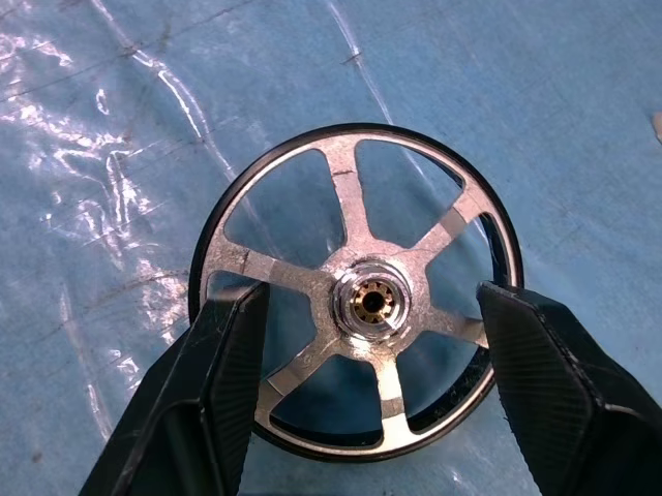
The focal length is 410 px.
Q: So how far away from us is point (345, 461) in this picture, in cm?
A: Roughly 10.3 centimetres
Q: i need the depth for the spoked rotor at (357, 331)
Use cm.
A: Roughly 9.5 centimetres
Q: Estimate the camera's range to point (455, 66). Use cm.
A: Roughly 15.2 centimetres
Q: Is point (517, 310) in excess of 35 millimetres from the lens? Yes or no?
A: Yes
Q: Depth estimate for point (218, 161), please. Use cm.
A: Roughly 12.8 centimetres
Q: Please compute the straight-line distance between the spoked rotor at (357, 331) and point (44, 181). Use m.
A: Roughly 0.099 metres
